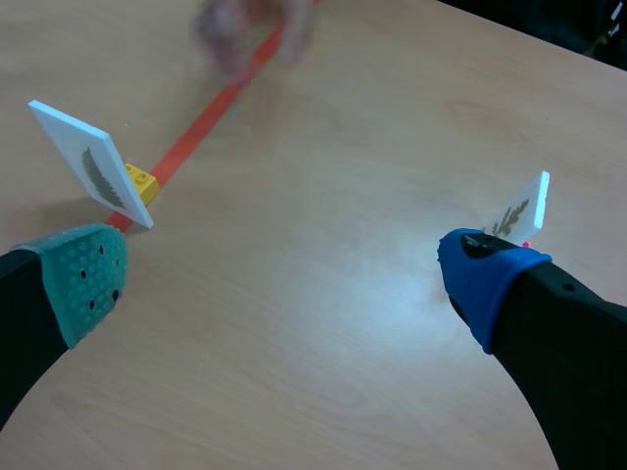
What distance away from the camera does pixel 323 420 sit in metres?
0.284

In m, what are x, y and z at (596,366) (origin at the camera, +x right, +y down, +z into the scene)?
(0.047, 0.023, 0.064)

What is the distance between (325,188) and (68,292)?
302 mm

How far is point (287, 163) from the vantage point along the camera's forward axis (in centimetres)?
38.7

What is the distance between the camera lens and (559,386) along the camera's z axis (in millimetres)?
73

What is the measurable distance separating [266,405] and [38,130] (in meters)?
0.345

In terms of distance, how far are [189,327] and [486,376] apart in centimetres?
24.4

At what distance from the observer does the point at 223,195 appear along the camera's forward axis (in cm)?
36.3

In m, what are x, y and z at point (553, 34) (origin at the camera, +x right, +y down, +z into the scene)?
(0.352, -0.299, 0.569)

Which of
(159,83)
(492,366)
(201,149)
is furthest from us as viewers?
(159,83)

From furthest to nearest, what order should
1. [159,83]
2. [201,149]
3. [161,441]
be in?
[159,83], [201,149], [161,441]

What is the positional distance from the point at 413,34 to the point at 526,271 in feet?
1.649

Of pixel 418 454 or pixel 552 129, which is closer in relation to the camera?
pixel 418 454

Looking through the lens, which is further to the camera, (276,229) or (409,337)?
(276,229)

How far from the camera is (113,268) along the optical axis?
0.340ft

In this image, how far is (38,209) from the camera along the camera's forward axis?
0.338 metres

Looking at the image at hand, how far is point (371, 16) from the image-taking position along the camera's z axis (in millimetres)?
508

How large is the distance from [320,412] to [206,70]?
1.241ft

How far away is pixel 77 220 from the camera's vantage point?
33.6 centimetres

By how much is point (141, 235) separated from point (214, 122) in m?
0.142

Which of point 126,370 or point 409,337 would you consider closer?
point 126,370

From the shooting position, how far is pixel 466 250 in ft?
0.327

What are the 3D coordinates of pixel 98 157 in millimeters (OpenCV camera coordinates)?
(-153, -53, 263)
